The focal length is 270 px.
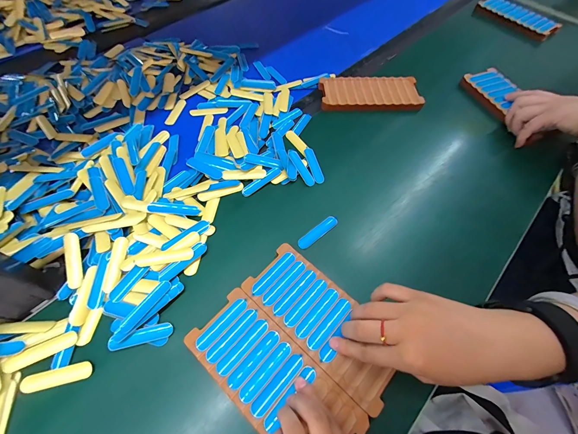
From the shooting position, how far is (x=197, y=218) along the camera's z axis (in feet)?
1.171

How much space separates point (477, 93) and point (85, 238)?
666 mm

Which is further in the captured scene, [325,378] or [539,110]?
[539,110]

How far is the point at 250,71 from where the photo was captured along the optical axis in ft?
1.732

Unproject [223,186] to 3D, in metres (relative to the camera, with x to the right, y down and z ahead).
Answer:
(-0.091, -0.043, 0.383)

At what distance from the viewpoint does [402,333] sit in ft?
0.715

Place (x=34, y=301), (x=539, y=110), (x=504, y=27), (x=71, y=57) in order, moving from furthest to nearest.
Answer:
(x=504, y=27)
(x=71, y=57)
(x=539, y=110)
(x=34, y=301)

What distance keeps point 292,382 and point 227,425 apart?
0.072m

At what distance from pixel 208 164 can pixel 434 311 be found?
1.082 feet

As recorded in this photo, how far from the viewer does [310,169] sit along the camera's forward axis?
1.316 ft

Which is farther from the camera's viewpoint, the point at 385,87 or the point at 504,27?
the point at 504,27

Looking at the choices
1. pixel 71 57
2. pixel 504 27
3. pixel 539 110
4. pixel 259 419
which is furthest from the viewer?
pixel 504 27

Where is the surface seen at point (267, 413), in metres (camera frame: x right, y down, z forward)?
(-0.020, 0.176, 0.246)

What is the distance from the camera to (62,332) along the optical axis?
0.927ft

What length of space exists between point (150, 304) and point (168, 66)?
44.5 cm

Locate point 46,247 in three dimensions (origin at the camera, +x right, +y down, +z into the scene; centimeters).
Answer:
(-27.9, 3.4, 31.5)

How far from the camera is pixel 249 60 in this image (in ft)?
1.797

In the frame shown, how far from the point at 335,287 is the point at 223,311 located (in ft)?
0.403

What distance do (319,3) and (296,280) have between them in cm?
82.0

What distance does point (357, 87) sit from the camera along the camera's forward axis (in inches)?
19.26

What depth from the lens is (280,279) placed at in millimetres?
310

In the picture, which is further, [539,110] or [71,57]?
[71,57]

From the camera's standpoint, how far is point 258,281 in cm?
30.6
